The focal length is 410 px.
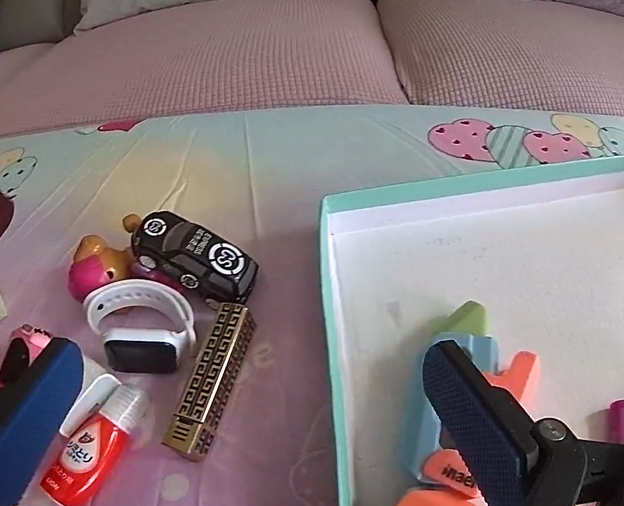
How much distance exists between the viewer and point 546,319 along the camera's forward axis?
19.6cm

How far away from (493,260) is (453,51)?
13.63 inches

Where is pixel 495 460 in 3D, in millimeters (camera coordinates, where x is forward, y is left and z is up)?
(74, -41, -45)

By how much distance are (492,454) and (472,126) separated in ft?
0.98

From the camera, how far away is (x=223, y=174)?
30.0 centimetres

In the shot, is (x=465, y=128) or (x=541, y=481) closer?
(x=541, y=481)

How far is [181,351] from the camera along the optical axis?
19.6 centimetres

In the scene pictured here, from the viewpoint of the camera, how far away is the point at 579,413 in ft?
0.53

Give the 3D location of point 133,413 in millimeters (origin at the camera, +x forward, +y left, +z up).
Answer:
(178, 85, -81)

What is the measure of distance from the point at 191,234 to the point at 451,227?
0.15 m

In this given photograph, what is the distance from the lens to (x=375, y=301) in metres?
0.22

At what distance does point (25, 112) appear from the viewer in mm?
460

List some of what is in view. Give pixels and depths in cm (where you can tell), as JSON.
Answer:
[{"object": "pink duck toy", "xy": [94, 271], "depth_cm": 20.5}, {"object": "teal tray", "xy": [332, 284]}, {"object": "red LION bottle", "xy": [90, 450], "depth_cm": 15.7}, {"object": "gold patterned lighter", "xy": [213, 383], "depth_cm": 17.7}, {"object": "white smartwatch", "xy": [143, 327]}, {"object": "black toy car", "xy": [199, 257], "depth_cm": 20.5}]

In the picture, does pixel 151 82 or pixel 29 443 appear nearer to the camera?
pixel 29 443

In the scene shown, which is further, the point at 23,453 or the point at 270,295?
the point at 270,295

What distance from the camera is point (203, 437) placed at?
0.549 ft

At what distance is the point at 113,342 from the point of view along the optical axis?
177mm

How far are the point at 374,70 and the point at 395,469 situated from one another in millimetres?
426
